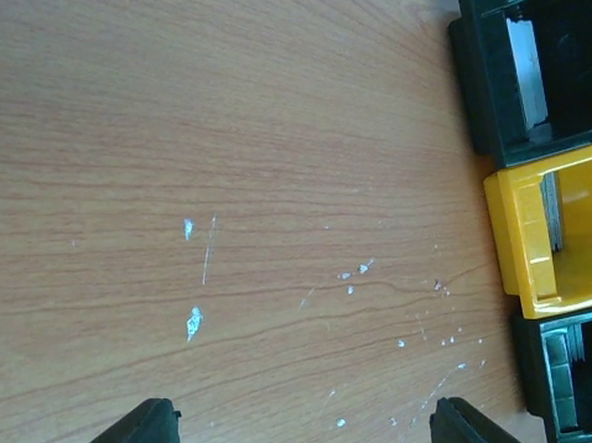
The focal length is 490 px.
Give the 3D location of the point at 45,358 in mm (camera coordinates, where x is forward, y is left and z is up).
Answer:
(156, 82, -45)

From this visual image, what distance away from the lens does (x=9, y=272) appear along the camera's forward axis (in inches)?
5.95

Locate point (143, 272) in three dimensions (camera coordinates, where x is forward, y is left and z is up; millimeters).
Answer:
(183, 58, -20)

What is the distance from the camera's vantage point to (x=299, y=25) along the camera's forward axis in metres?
0.256

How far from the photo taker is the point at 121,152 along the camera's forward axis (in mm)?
182

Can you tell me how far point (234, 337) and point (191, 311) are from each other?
0.025 m

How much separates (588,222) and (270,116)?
402 mm

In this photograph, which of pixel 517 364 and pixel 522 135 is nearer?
pixel 522 135

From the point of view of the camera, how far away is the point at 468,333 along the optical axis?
0.360m

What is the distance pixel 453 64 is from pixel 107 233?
0.300 metres

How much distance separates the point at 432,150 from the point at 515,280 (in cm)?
13.3

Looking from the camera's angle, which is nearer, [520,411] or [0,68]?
[0,68]

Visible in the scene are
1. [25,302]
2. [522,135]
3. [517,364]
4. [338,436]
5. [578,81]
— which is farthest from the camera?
[578,81]

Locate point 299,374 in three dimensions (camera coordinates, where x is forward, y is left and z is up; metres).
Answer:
(0.235, -0.002, -0.075)

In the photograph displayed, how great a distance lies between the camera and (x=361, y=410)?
265mm

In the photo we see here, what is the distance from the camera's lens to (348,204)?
27.2cm

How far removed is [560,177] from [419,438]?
12.90 inches

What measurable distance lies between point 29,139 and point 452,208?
0.281 meters

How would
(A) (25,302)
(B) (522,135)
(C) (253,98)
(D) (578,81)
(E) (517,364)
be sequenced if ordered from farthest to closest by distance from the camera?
(D) (578,81), (E) (517,364), (B) (522,135), (C) (253,98), (A) (25,302)

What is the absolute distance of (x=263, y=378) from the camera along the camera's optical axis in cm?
21.9

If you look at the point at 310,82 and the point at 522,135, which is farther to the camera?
the point at 522,135

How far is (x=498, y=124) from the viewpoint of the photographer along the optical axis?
1.160 feet

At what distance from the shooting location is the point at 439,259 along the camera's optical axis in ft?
1.105
